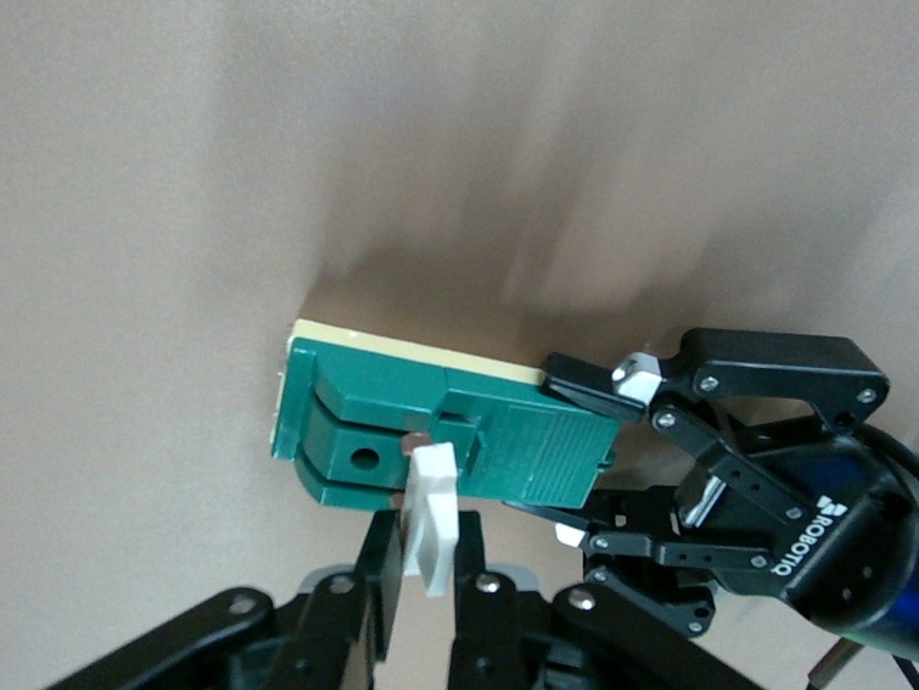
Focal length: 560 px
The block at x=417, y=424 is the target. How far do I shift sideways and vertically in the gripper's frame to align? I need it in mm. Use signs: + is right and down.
-3, -36

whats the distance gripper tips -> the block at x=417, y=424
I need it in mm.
37

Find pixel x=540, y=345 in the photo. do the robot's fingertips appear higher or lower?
lower

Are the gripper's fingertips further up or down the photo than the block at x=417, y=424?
down

